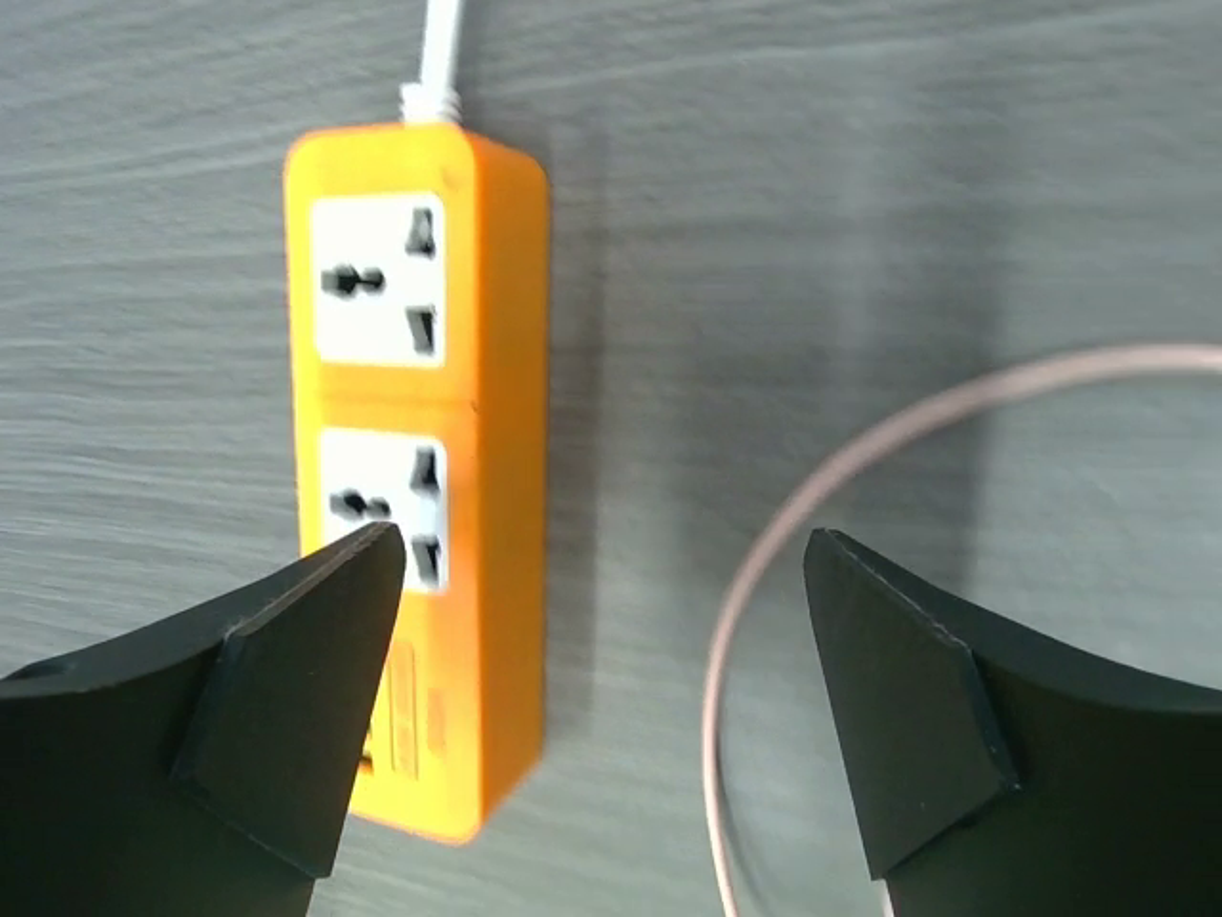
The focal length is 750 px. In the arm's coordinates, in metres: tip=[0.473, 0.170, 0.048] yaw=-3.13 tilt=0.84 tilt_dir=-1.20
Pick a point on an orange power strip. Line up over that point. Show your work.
Orange power strip: pixel (409, 478)
Spot straight below the gripper: (646, 523)
Error right in the picture ≈ -0.043 m
Error up in the picture ≈ 0.011 m
Picture right, in the arm's axes = (cos(yaw), sin(yaw)) = (cos(-3.13), sin(-3.13)) = (-1.000, -0.012)
Picture up, in the arm's axes = (-sin(yaw), cos(yaw)) = (0.012, -1.000)
Move = error right × picture right + error up × picture up = -0.043 × (-1.000, -0.012) + 0.011 × (0.012, -1.000) = (0.043, -0.010) m
Goal = tip + move = (0.473, 0.170) + (0.043, -0.010) = (0.516, 0.160) m
Length of the move = √(0.043² + (-0.010)²) = 0.044 m
Lined up already (within 0.02 m)? 0.044 ≥ 0.02, so no
